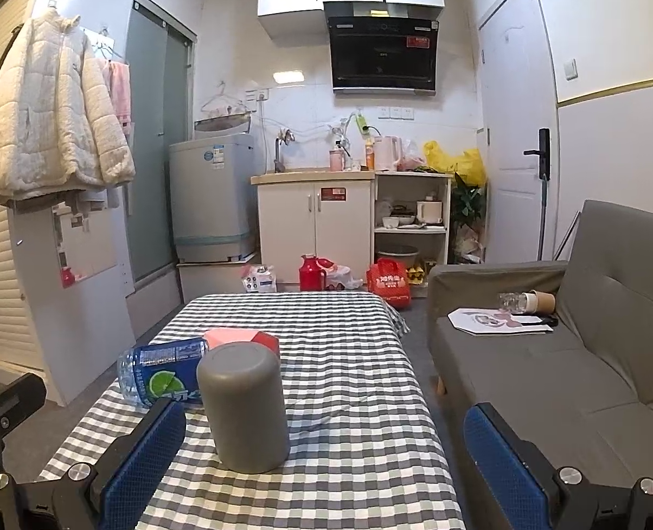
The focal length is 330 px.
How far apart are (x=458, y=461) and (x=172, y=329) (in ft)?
2.726

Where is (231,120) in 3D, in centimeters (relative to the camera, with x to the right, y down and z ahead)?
(-69.1, -108.1, 224.1)

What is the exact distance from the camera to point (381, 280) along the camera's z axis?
6.273 ft

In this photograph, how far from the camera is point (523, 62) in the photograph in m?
1.332

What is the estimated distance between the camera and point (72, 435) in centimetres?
25.7

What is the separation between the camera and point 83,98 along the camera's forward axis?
0.918 m

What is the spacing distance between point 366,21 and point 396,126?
81.4 cm

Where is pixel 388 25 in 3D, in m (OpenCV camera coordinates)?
(0.400, -1.619, 1.792)

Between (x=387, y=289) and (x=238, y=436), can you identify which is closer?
(x=238, y=436)

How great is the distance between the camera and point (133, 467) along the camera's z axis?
0.063 m

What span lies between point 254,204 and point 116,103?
1.176m

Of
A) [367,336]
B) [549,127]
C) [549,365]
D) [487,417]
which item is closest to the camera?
[487,417]

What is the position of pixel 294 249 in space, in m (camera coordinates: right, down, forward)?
(-0.199, -0.098, 2.103)

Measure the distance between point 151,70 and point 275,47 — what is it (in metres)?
0.956

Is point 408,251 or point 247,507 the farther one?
point 408,251

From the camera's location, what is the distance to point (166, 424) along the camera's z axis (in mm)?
85

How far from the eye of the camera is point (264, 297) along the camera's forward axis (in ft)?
2.255

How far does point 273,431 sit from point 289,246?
74.07 inches

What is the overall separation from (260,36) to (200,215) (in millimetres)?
1518

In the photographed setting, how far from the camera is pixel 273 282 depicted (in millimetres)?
2028

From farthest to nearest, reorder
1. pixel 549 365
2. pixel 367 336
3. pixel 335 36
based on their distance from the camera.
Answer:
pixel 335 36 > pixel 549 365 > pixel 367 336

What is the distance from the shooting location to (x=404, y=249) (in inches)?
87.27
